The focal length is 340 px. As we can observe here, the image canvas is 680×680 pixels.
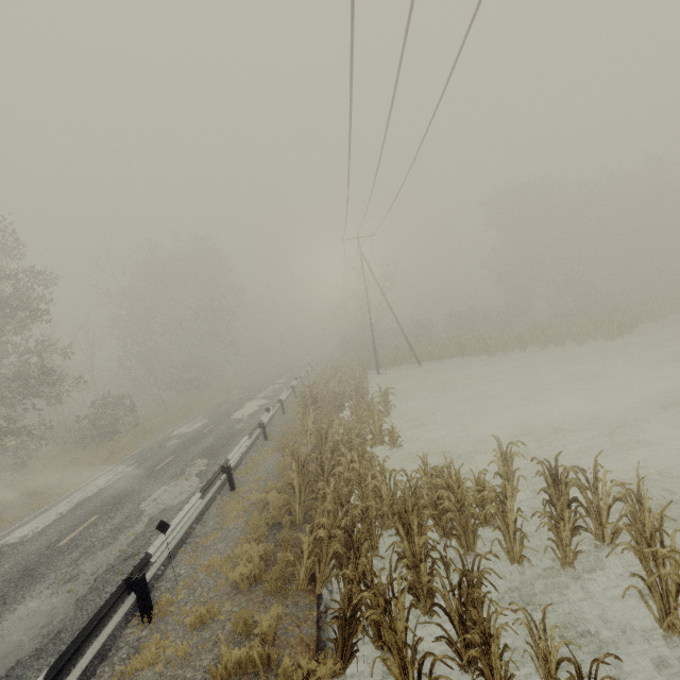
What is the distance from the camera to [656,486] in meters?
7.95

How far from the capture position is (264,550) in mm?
7410

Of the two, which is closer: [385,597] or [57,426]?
[385,597]

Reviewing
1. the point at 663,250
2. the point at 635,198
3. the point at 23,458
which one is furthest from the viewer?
the point at 635,198

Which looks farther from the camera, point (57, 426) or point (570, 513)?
point (57, 426)

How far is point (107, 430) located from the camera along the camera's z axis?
74.6 ft

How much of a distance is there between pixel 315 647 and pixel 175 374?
34.2 metres

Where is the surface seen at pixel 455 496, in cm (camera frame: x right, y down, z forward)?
(239, 325, 705)

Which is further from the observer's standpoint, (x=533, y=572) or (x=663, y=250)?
(x=663, y=250)

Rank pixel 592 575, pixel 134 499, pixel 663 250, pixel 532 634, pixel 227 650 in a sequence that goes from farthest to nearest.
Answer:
pixel 663 250 → pixel 134 499 → pixel 592 575 → pixel 227 650 → pixel 532 634

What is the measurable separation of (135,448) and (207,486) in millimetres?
12579

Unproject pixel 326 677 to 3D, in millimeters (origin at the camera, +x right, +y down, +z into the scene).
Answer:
(-174, 4418, 4453)

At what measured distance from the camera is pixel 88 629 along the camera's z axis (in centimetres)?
529

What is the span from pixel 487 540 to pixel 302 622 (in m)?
4.15

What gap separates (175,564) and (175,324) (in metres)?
31.7

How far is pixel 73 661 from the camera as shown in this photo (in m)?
4.97

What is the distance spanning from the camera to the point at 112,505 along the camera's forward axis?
1156 cm

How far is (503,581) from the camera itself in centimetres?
616

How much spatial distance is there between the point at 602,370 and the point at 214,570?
1984 centimetres
